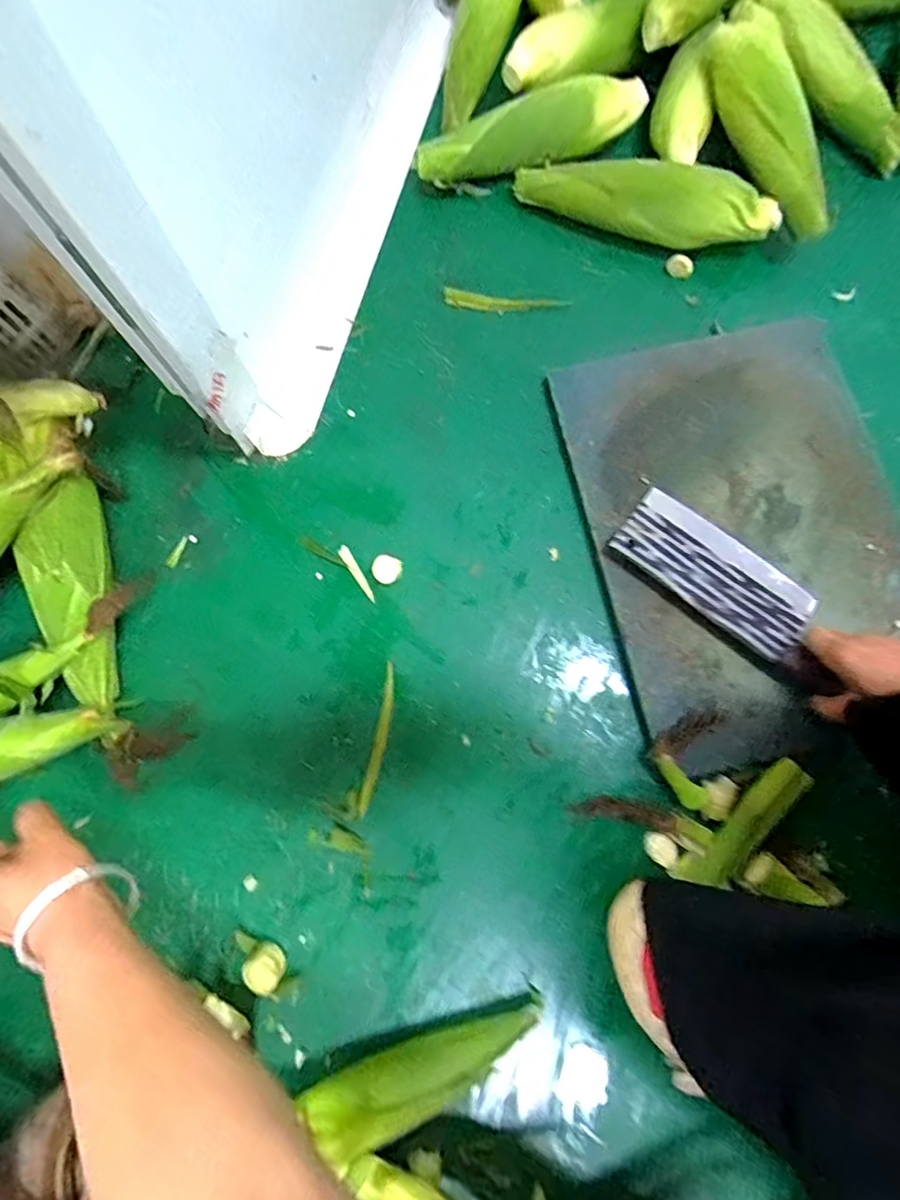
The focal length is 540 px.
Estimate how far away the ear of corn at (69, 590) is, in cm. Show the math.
Edge pixels: (64, 478), (109, 710)
True size ≈ 22.0 cm
Apparent size = √((109 − 64)² + (710 − 478)²) = 236 px
Distance = focal length × true size / apparent size = 540 × 22.0 / 236 = 50.3 cm
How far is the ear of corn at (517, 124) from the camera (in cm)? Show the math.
Edge pixels: (412, 169), (649, 96)
True size ≈ 27.8 cm
Apparent size = √((649 − 412)² + (169 − 96)²) = 248 px
Distance = focal length × true size / apparent size = 540 × 27.8 / 248 = 60.5 cm
